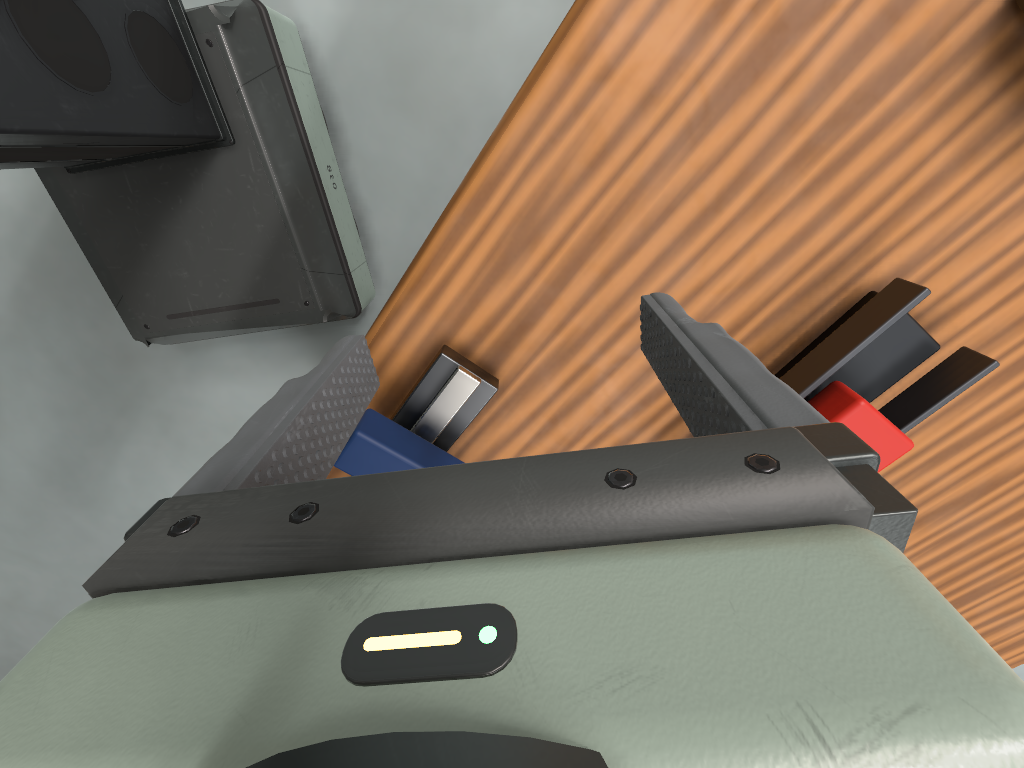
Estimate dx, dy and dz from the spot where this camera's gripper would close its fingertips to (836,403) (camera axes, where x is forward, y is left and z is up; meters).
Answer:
(0.153, -0.247, -0.032)

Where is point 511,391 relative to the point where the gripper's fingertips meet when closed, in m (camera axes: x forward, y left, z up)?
(0.232, -0.003, -0.024)

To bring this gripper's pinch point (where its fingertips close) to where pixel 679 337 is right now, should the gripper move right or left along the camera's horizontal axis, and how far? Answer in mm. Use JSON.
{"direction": "right", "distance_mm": 54}

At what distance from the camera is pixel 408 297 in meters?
0.377

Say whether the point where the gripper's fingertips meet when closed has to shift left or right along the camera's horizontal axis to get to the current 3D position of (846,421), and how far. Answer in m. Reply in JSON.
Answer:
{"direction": "right", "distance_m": 0.249}

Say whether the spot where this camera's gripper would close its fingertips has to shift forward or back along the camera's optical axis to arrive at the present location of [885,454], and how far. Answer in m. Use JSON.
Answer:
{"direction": "forward", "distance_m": 0.159}

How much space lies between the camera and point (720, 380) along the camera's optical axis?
110 millimetres

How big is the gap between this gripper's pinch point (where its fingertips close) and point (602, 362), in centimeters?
23.3

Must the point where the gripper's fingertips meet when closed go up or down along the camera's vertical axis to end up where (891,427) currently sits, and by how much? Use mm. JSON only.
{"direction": "down", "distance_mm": 49}

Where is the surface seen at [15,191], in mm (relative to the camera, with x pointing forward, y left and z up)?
(1071, 1180, 458)

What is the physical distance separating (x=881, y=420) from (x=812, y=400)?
4.4 cm

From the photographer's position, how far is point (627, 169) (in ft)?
1.080

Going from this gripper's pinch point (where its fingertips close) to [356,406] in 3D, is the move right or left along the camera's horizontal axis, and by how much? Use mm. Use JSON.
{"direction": "left", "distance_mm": 54}

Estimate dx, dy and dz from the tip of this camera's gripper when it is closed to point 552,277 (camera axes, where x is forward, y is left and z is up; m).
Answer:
(0.182, -0.036, 0.070)

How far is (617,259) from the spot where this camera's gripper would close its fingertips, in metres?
0.212

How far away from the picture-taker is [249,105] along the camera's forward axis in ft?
2.473

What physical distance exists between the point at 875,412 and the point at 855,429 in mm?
17

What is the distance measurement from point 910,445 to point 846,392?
6.5cm

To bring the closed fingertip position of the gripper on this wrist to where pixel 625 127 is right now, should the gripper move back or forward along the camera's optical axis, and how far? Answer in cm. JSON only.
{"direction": "forward", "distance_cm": 13.2}

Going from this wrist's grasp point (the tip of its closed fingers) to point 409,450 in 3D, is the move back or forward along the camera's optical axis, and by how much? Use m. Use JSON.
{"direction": "forward", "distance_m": 0.183}
